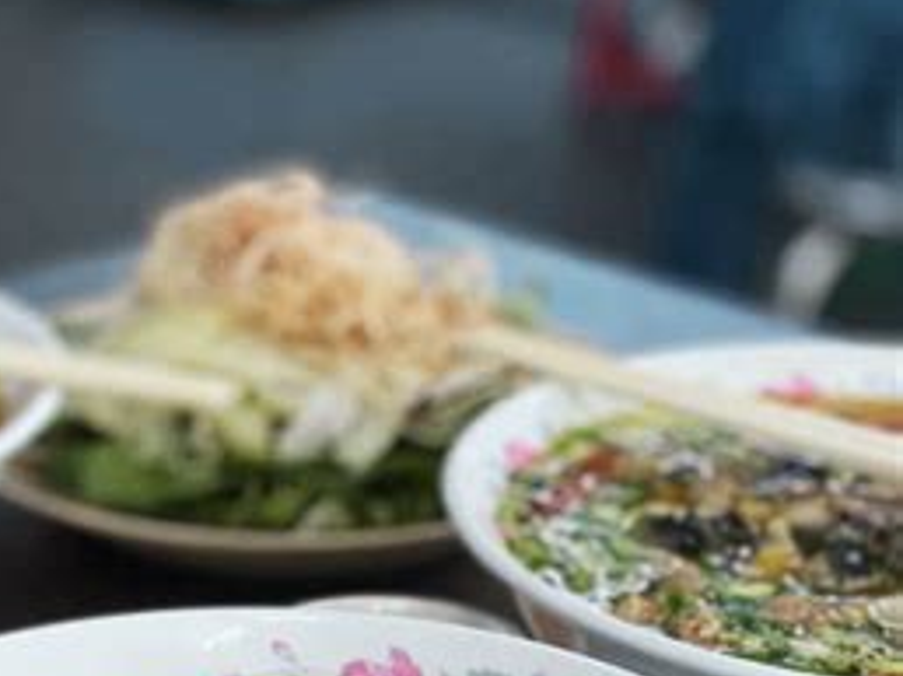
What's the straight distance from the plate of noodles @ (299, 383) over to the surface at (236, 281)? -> About 3.5cm.
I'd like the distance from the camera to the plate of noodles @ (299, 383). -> About 94.1cm.
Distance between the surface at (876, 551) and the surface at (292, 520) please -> About 16.5cm.
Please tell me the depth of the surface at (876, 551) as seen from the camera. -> About 80.5cm.
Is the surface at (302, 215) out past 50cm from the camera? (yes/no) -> Yes.
